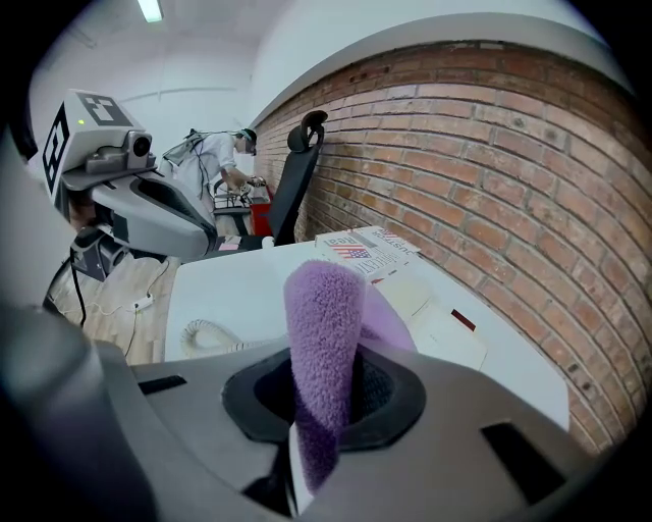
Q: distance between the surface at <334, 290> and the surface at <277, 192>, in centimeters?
92.2 centimeters

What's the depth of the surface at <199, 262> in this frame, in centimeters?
27.0 centimeters

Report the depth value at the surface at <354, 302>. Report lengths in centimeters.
7.2 centimeters

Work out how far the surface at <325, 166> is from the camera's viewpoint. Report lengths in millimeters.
737 millimeters

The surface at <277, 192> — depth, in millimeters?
838 millimeters

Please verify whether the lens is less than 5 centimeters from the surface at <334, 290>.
no

